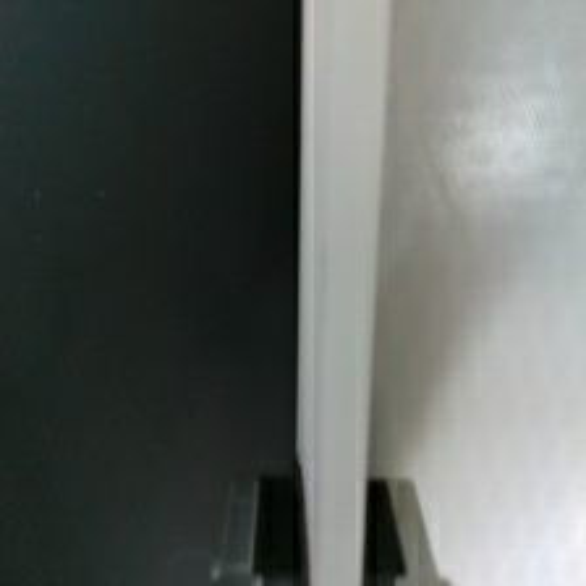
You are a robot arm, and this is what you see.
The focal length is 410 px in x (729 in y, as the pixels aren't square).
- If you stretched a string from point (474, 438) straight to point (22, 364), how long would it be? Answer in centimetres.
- 12.6 centimetres
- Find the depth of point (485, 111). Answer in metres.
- 0.111 metres
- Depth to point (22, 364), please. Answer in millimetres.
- 109 millimetres
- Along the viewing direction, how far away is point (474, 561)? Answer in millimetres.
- 126 millimetres
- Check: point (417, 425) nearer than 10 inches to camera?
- yep
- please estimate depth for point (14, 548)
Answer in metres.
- 0.116 metres
